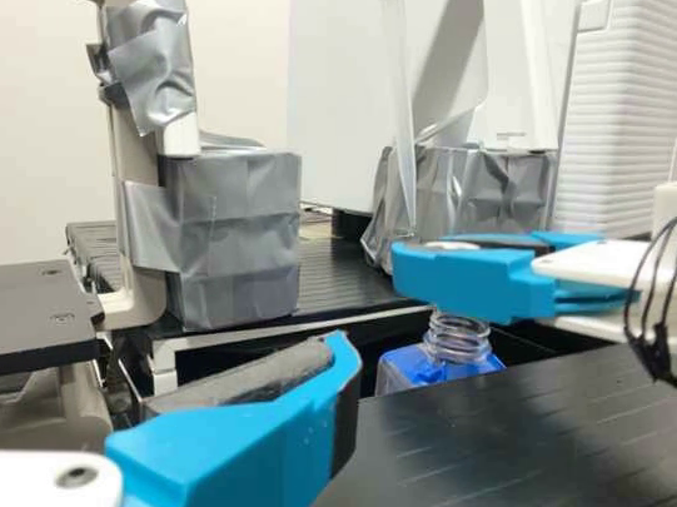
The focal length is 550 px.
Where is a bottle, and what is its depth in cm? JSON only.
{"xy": [456, 351], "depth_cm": 33.9}
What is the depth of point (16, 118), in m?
0.986
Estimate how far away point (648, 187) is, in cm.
48.5
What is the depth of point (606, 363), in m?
0.320
